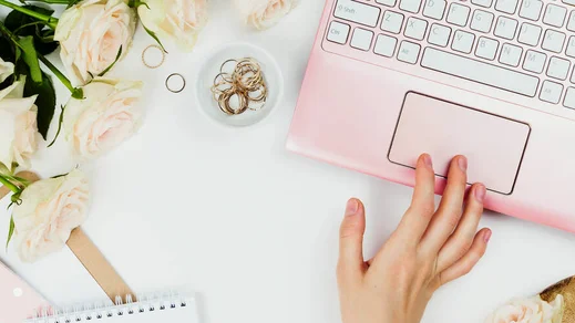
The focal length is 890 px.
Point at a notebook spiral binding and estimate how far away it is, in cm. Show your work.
Pixel: (105, 310)
Edges: (30, 319), (186, 300)
Apparent span = sqrt((186 - 30)^2 + (319 - 300)^2) = 157 px
Real span ≈ 13.0 cm
Depth = focal length * real span / apparent span = 890 * 13.0 / 157 = 73.7 cm
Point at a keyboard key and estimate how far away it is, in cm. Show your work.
Pixel: (480, 72)
Edges: (422, 56), (536, 87)
Apparent span = sqrt((536 - 422)^2 + (87 - 56)^2) = 118 px
Real span ≈ 8.9 cm
Depth = focal length * real span / apparent span = 890 * 8.9 / 118 = 67.1 cm
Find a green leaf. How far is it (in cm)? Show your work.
Pixel: (42, 102)
Edges: (41, 73), (45, 138)
Apparent span = sqrt((45 - 41)^2 + (138 - 73)^2) = 65 px
Real span ≈ 5.2 cm
Depth = focal length * real span / apparent span = 890 * 5.2 / 65 = 71.2 cm
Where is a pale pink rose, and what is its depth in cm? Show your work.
Pixel: (7, 128)
Edges: (3, 173), (9, 86)
Apparent span = sqrt((9 - 3)^2 + (173 - 86)^2) = 87 px
Real span ≈ 6.3 cm
Depth = focal length * real span / apparent span = 890 * 6.3 / 87 = 64.4 cm
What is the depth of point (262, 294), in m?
0.74
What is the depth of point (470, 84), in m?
0.68
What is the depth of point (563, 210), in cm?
67.9
